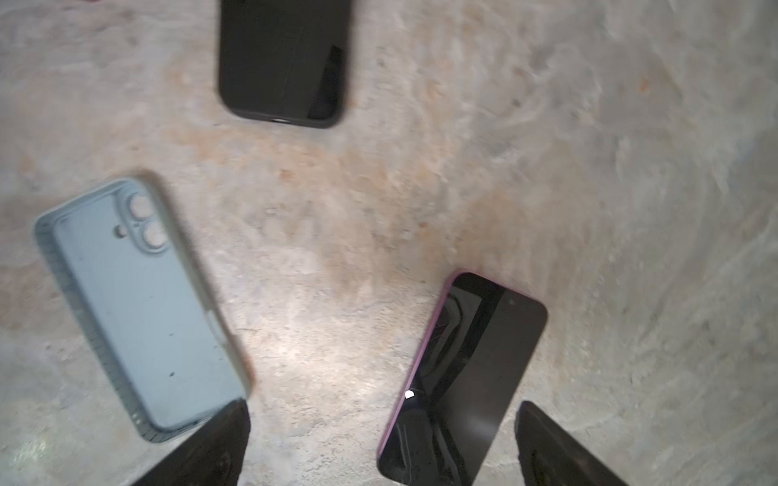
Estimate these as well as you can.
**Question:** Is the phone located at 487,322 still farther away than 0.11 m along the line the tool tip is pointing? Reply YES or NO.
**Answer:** NO.

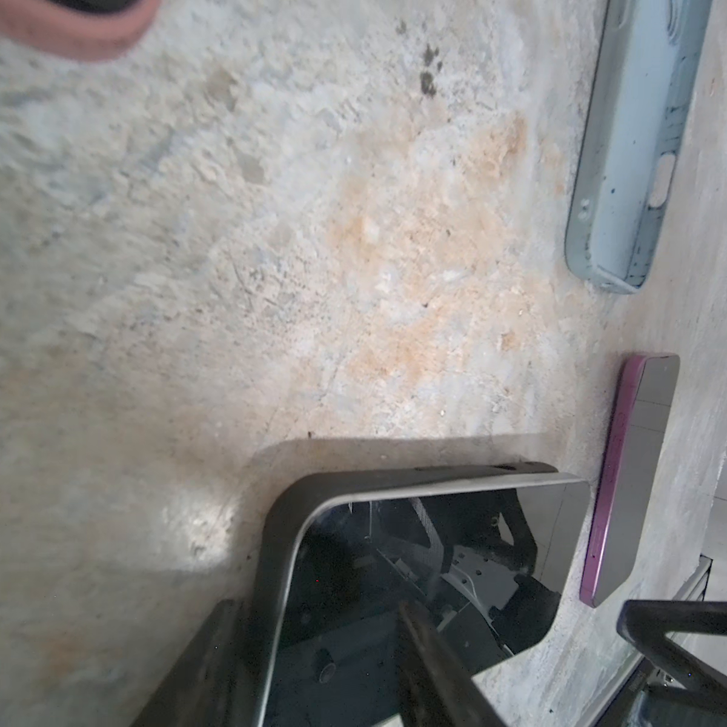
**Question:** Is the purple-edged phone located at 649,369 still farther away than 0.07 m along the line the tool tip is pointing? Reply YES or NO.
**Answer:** YES.

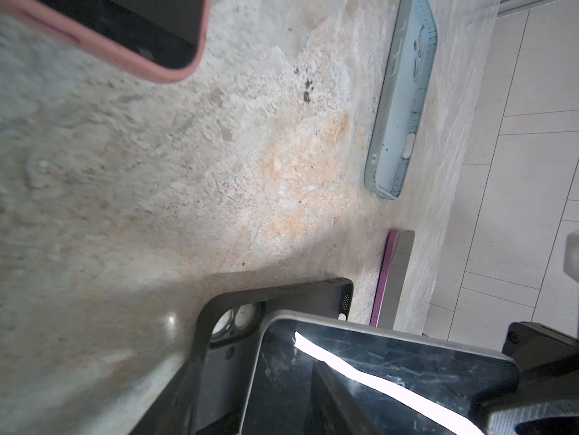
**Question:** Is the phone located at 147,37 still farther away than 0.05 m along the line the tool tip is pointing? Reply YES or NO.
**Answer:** NO.

